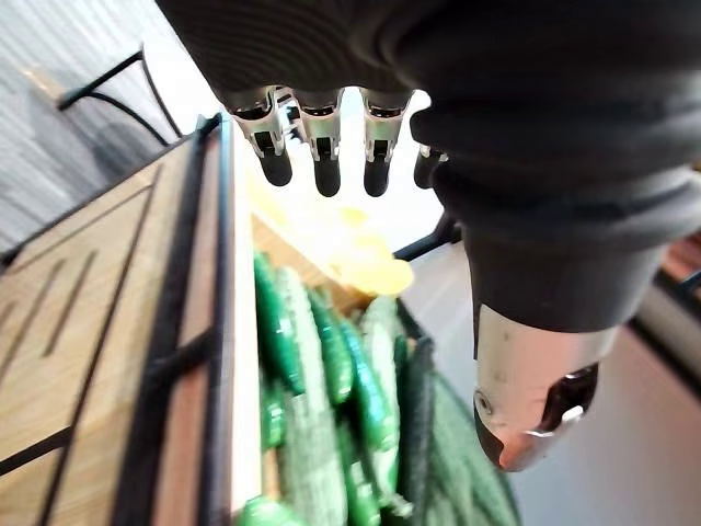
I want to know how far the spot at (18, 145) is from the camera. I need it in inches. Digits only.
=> 35.6
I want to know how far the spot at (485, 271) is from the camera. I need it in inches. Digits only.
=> 2.9
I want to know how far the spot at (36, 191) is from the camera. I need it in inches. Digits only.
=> 35.2
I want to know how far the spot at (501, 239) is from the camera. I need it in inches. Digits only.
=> 2.5
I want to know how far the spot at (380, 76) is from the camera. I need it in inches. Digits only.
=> 3.1
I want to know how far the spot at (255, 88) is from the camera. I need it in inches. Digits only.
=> 3.5
